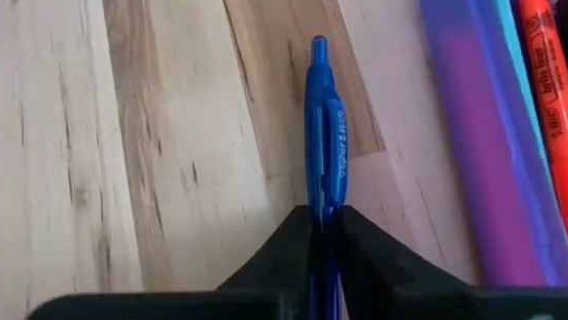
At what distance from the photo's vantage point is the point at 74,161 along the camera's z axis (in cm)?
10.0

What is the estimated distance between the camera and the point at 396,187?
0.10 metres

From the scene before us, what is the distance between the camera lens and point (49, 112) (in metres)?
0.10

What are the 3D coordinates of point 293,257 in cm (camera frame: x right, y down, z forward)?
(0.2, 2.0, 7.0)

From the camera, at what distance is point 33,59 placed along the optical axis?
0.10 meters

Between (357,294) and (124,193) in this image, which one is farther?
(124,193)

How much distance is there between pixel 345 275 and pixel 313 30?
7.9 cm

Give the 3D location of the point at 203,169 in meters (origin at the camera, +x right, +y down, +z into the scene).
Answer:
(-0.024, 0.003, 0.101)

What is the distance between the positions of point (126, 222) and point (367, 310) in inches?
2.76

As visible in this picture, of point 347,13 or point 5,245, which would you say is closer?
point 5,245

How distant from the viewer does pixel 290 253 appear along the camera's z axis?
0.235ft

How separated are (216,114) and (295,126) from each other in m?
0.03

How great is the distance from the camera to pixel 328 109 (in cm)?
9.4

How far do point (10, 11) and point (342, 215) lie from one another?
4.75 inches

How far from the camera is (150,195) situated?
0.328ft

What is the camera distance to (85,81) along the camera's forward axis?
0.344 feet

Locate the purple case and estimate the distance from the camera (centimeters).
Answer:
(475, 131), 10.1 centimeters
